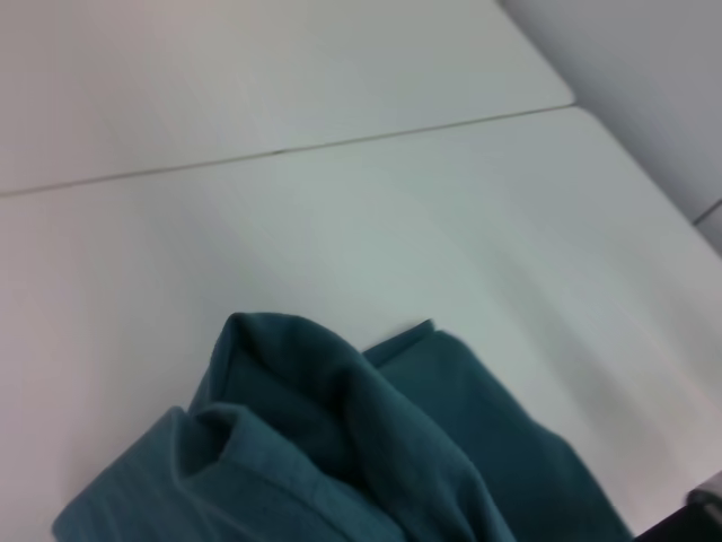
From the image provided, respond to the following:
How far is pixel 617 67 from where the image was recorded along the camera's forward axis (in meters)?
0.839

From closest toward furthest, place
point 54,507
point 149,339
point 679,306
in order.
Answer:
point 54,507, point 149,339, point 679,306

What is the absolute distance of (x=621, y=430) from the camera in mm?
543

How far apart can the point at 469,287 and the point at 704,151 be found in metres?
0.403

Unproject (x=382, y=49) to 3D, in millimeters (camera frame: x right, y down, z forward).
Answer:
(31, -239, 727)

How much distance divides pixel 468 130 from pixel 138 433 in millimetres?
466

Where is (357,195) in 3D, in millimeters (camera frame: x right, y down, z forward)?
(3, -67, 573)

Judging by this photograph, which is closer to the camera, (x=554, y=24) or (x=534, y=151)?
(x=534, y=151)

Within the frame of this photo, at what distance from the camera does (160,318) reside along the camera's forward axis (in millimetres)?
428

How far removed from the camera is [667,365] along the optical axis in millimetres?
617

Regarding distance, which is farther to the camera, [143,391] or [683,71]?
[683,71]

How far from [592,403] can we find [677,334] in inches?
6.27

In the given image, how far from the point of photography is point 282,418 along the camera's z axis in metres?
0.392

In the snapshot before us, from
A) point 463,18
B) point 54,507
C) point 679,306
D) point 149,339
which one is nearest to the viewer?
point 54,507

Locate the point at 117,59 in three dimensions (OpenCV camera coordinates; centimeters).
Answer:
(-18.6, -17.1, 54.7)

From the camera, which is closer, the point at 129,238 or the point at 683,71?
the point at 129,238

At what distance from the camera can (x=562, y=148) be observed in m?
0.765

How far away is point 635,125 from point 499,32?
204mm

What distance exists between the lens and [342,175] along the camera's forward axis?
0.581 meters

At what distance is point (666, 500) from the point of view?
52.0cm

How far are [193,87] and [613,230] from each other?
0.437 meters

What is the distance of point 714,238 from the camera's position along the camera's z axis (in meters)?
0.801

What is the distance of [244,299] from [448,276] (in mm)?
183
